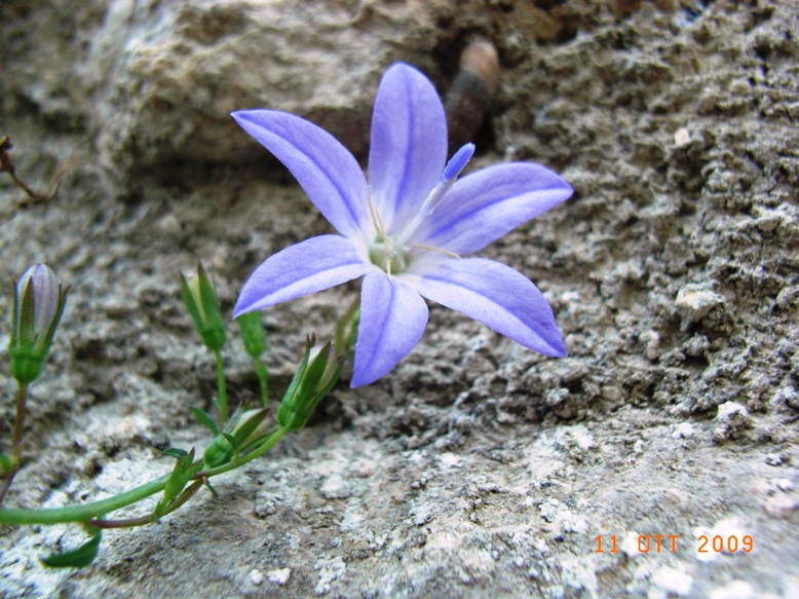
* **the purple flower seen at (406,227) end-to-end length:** 0.03 m.
